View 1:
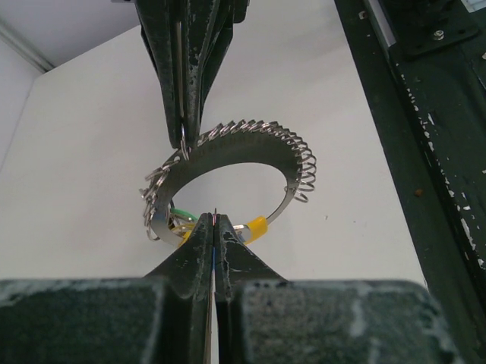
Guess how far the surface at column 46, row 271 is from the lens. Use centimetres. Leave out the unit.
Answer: 46
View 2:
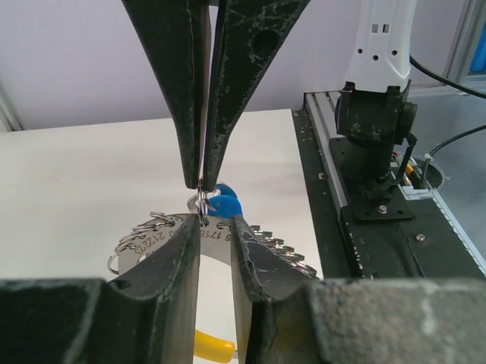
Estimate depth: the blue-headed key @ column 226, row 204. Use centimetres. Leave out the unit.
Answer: 16
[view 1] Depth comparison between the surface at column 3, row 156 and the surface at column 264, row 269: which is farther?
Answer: surface at column 3, row 156
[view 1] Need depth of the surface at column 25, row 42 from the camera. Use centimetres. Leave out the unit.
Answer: 75
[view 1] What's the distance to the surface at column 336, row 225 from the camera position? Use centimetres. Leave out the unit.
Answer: 33
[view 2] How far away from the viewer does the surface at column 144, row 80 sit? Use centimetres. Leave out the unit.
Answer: 73
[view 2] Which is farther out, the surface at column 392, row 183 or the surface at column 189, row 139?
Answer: surface at column 392, row 183
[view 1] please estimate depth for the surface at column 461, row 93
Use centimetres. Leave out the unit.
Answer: 34
